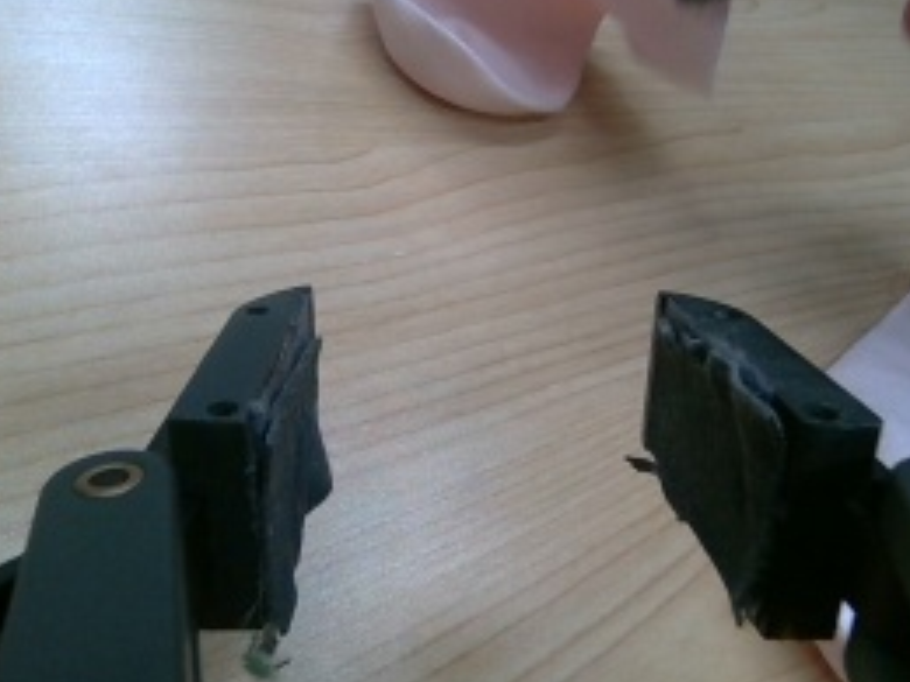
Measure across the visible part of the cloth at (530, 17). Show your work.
Physical size: about 9.1 cm
Edges: (376, 17), (726, 17)
Size in the image = 726 - 376 = 350 px
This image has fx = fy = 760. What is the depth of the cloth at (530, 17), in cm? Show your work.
Depth = focal length * physical size / size in the image = 760 * 9.1 / 350 = 19.8 cm
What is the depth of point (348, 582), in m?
0.117
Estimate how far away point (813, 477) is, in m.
0.071
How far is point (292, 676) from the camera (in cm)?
10.6
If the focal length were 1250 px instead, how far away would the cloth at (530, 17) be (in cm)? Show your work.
Depth = focal length * physical size / size in the image = 1250 * 9.1 / 350 = 32.5 cm
